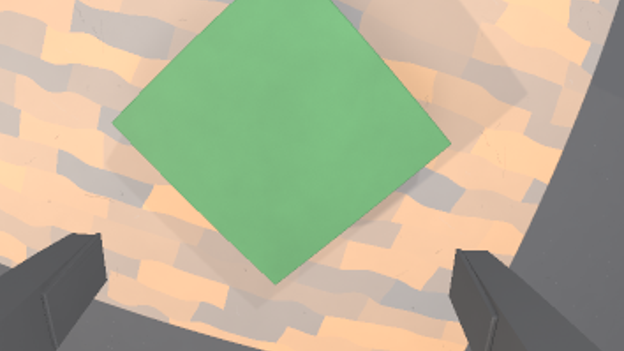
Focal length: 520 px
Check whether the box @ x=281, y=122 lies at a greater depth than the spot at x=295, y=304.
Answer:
no
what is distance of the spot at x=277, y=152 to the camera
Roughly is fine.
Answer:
0.33 m
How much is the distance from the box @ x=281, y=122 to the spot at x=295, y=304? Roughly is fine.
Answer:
0.19 m
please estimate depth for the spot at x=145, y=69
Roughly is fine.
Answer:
0.38 m
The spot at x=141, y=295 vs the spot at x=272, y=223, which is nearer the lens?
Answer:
the spot at x=272, y=223
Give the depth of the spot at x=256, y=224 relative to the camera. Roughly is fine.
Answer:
0.35 m
